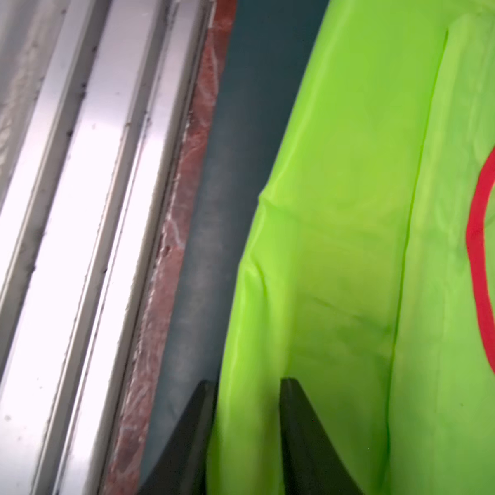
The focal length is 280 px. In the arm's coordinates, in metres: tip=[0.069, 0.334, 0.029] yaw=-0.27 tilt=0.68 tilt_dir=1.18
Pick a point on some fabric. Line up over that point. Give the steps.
Fabric: pixel (353, 313)
Spot straight below the gripper: (237, 401)
Gap right in the picture ≈ 0.046 m
Gap up in the picture ≈ 0.028 m
Picture right, in the arm's axes = (cos(yaw), sin(yaw)) = (cos(-0.27), sin(-0.27)) = (0.964, -0.267)
Picture up, in the arm's axes = (-sin(yaw), cos(yaw)) = (0.267, 0.964)
Move = gap right × picture right + gap up × picture up = 0.046 × (0.964, -0.267) + 0.028 × (0.267, 0.964) = (0.052, 0.015) m
Goal = tip + move = (0.069, 0.334) + (0.052, 0.015) = (0.121, 0.349) m
Distance to move = √(0.052² + 0.015²) = 0.054 m
Lined up already (within 0.02 m)? 0.054 ≥ 0.02, so no
